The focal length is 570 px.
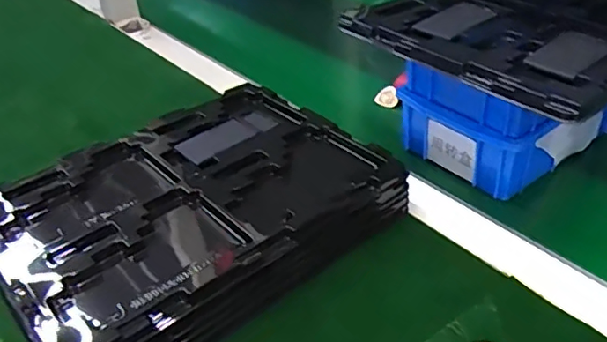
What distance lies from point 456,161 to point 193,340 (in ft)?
0.90

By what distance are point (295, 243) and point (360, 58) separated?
0.85 m

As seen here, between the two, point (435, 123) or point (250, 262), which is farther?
point (435, 123)

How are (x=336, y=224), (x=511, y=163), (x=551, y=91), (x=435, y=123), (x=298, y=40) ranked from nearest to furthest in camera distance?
(x=551, y=91), (x=336, y=224), (x=511, y=163), (x=435, y=123), (x=298, y=40)

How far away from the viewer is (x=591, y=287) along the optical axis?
1.440 feet

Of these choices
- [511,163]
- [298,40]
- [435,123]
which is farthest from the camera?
[298,40]

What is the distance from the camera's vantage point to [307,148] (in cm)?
48.7

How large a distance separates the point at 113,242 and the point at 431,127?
28.0 centimetres

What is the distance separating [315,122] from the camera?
20.08 inches

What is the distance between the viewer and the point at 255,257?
37.4 centimetres

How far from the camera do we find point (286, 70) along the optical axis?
145.3 centimetres

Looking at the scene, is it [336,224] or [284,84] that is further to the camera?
[284,84]

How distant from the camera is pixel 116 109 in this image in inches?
29.60

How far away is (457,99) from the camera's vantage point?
0.47m

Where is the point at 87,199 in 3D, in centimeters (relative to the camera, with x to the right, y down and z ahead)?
(-17.0, 2.3, 46.0)

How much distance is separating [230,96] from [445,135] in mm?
212

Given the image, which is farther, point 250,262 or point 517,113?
point 517,113

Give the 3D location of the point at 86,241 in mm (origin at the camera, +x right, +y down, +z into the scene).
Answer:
(-149, 49, 401)

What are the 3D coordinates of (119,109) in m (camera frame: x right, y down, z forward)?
(-0.237, -0.079, 0.755)

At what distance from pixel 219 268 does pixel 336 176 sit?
169 millimetres

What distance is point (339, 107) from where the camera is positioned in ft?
4.29

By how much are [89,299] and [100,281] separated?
0.01 metres

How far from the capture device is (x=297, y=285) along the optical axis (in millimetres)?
400
